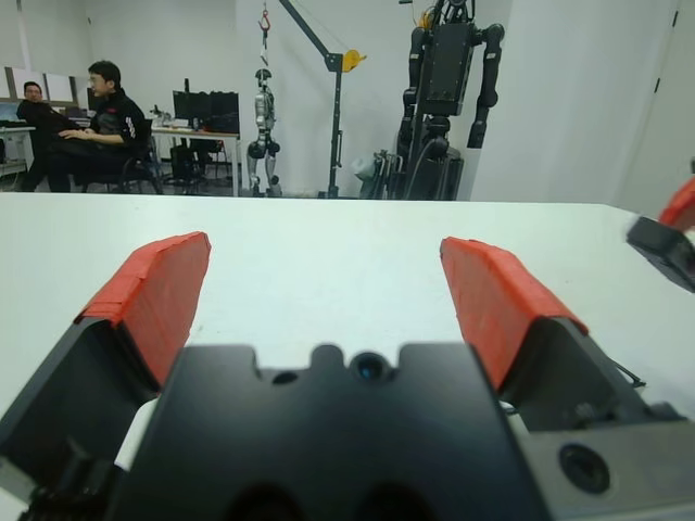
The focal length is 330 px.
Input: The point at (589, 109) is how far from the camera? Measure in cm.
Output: 179.3 centimeters
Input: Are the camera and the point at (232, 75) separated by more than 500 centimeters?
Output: No
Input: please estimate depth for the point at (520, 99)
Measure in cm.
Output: 181.1 centimeters
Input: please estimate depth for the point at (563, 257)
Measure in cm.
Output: 45.4 centimeters
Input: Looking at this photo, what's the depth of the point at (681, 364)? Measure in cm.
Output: 23.8 centimeters
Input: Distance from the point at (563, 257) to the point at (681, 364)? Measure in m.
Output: 0.242 meters
